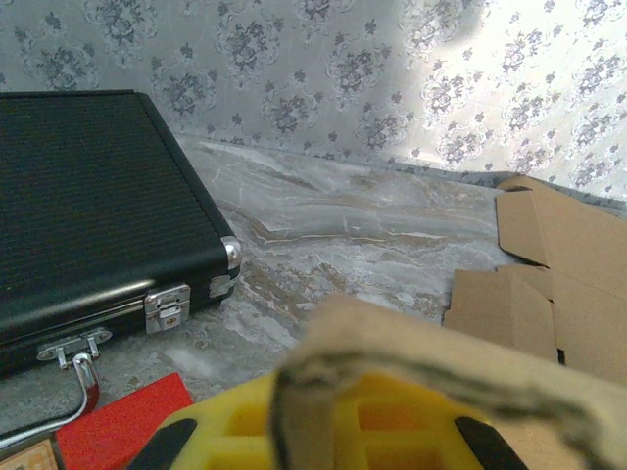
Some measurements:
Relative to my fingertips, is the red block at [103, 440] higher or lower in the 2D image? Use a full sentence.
The red block at [103, 440] is lower in the 2D image.
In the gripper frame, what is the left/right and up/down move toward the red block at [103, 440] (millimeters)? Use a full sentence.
In gripper coordinates, pointing the fingers straight at the red block at [103, 440] calls for a shift of 105 millimeters left and 95 millimeters down.
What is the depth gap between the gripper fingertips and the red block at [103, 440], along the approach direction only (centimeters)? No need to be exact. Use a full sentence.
In the gripper's forward direction, the gap from the tips to the red block at [103, 440] measures 5 centimeters.
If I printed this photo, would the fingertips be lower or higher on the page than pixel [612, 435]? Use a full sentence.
In the photo, the fingertips appear higher than pixel [612, 435].
